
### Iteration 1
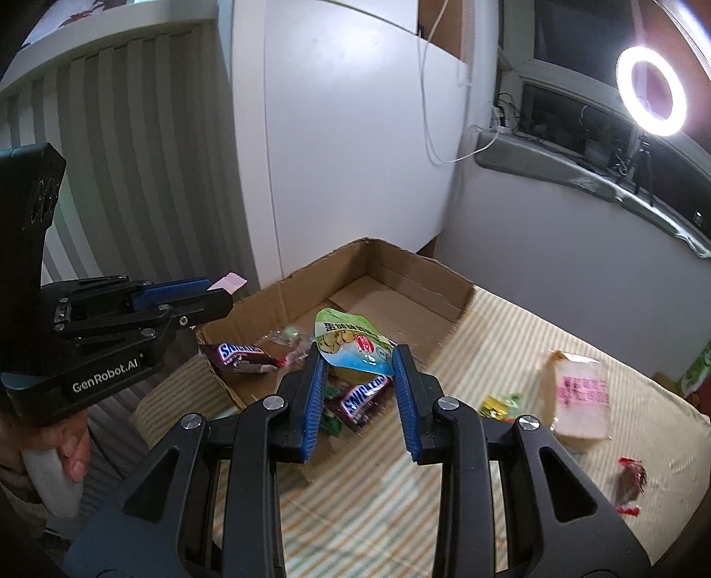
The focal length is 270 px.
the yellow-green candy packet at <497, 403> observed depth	9.2 inches
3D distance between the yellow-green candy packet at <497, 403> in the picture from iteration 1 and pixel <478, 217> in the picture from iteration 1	25.1 inches
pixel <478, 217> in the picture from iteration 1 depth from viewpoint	29.2 inches

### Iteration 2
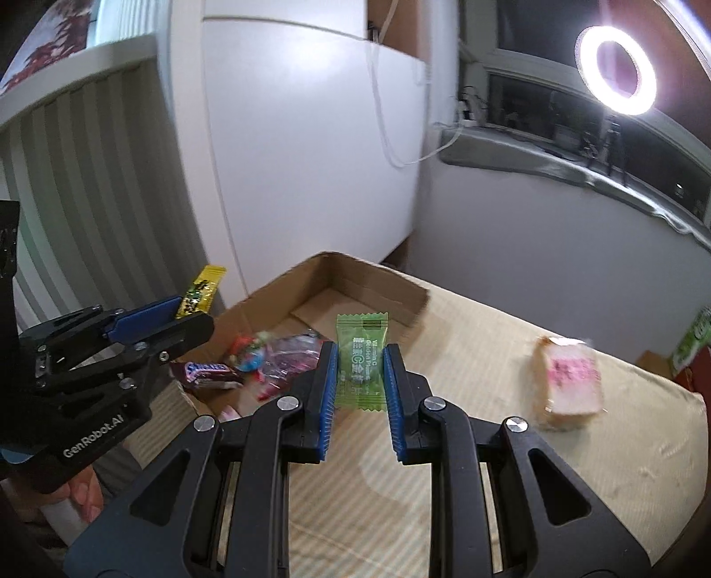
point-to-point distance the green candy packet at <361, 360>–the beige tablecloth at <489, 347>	10.7 inches
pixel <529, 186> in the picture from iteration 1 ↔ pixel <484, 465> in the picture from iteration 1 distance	30.0 inches
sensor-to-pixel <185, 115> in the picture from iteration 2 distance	7.4 inches
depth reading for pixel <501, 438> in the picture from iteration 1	2.4 inches
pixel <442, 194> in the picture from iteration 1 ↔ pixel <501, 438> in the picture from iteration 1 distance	28.7 inches
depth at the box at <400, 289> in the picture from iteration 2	13.1 inches
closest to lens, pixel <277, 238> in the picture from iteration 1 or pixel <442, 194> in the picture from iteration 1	pixel <277, 238> in the picture from iteration 1
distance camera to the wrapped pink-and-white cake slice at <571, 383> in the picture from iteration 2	8.4 inches
